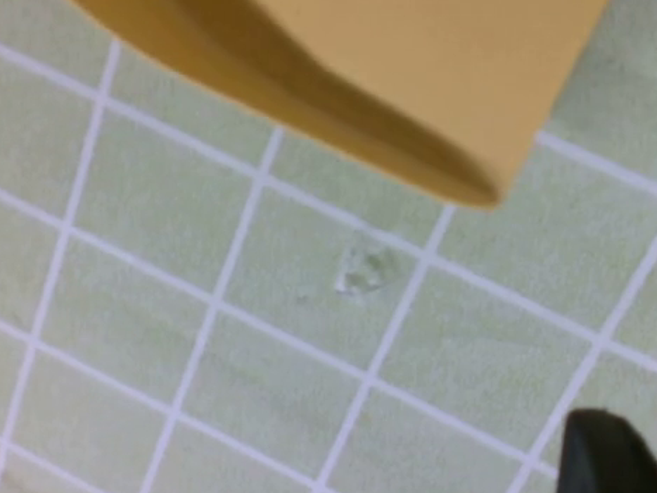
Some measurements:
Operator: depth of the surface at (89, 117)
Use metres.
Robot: 0.230 metres
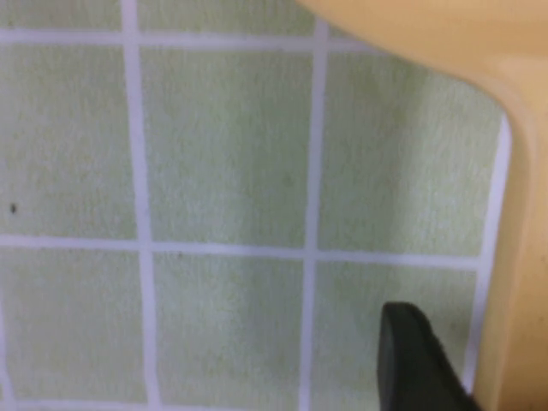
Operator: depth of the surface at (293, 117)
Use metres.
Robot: 0.124 metres
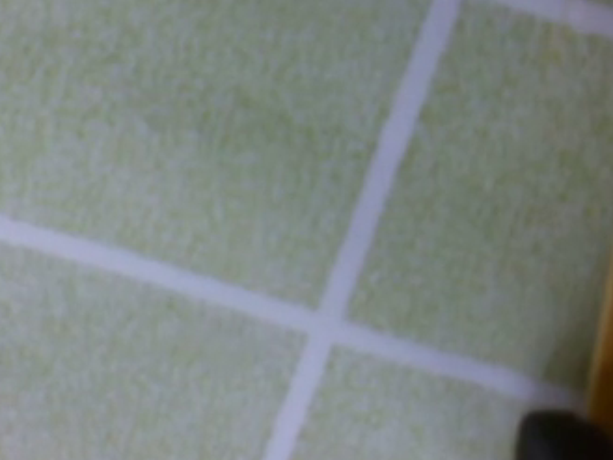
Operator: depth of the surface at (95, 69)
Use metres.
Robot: 0.111 metres
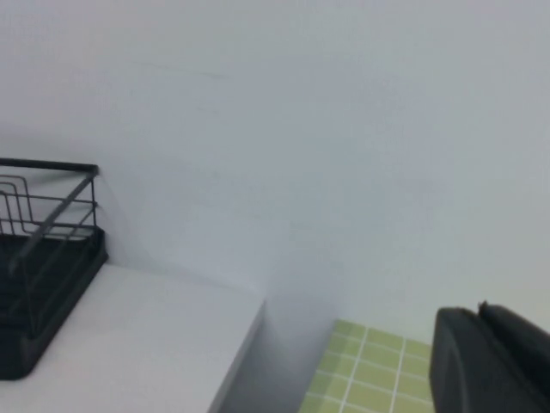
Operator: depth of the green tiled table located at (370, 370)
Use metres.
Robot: 0.587 metres
